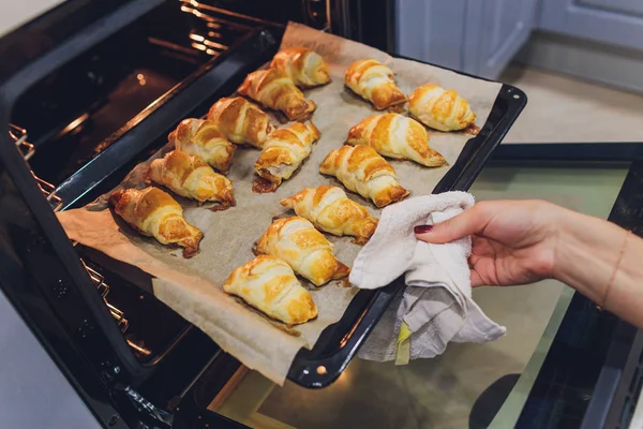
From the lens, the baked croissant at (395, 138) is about 101.1 cm away.
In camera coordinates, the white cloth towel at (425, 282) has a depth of 84.2 cm.
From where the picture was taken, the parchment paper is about 97.9 cm away.
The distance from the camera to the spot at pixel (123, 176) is 98.9 cm.
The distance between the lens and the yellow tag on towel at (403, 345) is 88.1 cm.
